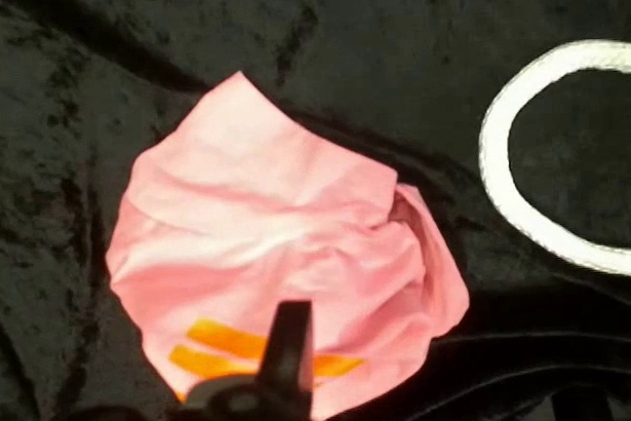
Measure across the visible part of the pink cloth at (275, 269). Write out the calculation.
Actual size ≈ 16.6 cm
Edges: (159, 143), (388, 391)
Size in pixels = √((388 − 159)² + (391 − 143)²) = 338 px
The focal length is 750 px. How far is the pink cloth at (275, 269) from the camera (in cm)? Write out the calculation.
Depth = focal length × actual size ÷ size in pixels = 750 × 16.6 ÷ 338 = 36.8 cm
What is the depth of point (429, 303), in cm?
35.5
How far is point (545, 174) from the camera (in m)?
0.39
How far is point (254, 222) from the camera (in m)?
0.34
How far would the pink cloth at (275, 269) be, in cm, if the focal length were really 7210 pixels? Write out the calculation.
Depth = focal length × actual size ÷ size in pixels = 7210 × 16.6 ÷ 338 = 354.1 cm
